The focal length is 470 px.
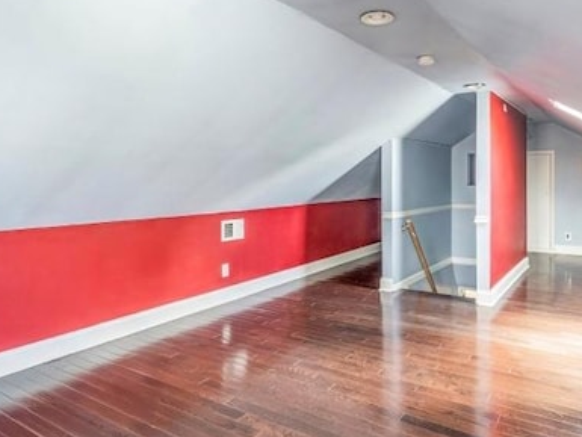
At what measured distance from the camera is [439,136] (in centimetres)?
661

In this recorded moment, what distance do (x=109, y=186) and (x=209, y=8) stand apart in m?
1.65

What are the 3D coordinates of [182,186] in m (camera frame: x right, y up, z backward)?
(-0.91, 0.28, -3.95)

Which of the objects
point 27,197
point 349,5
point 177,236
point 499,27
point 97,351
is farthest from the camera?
point 177,236

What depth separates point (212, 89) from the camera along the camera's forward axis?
2918 mm

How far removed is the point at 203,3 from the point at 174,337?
8.96 feet

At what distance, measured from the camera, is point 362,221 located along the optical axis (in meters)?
7.44

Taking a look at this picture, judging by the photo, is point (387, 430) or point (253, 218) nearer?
point (387, 430)

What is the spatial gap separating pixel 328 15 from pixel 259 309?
10.0 feet

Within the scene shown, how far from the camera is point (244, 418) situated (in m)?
2.68

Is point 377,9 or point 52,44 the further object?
point 377,9

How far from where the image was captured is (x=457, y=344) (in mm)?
3700

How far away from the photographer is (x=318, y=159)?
16.0 feet

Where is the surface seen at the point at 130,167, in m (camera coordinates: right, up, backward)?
(-1.11, 0.37, -3.31)

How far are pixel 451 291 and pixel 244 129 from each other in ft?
14.2

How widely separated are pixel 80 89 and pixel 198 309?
279 cm

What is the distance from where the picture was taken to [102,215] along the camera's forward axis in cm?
375

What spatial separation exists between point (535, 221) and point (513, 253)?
8.12ft

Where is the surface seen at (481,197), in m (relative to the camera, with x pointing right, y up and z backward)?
(2.00, 0.23, -4.78)

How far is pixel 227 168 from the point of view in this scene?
404cm

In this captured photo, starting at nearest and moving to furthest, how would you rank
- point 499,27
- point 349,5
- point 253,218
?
point 499,27
point 349,5
point 253,218

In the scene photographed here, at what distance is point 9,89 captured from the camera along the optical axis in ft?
7.26
